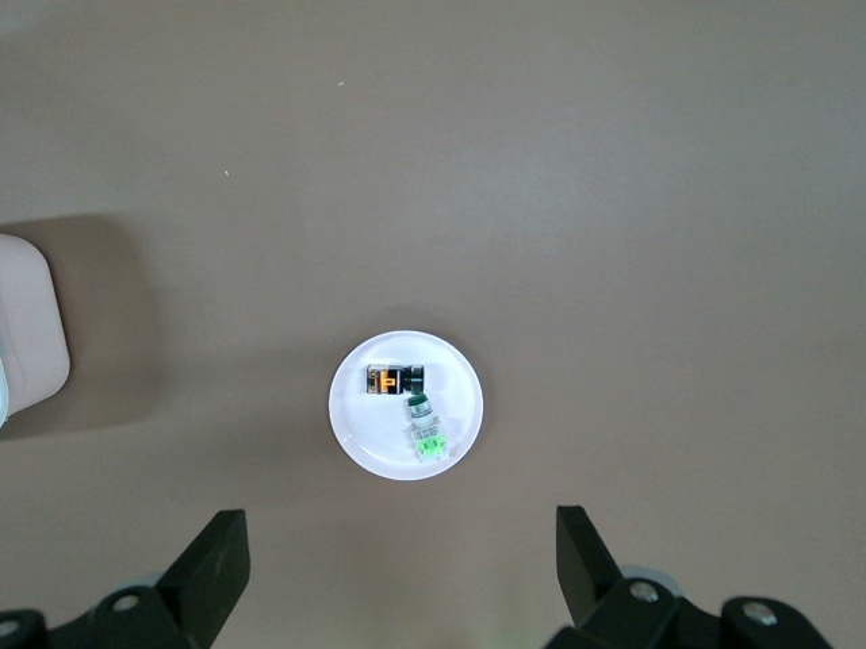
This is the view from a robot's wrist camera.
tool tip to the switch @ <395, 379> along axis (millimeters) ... 439
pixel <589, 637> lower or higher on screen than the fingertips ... lower
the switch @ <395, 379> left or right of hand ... left
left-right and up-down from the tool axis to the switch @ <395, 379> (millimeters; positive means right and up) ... [-31, -52]
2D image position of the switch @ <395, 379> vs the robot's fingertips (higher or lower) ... higher
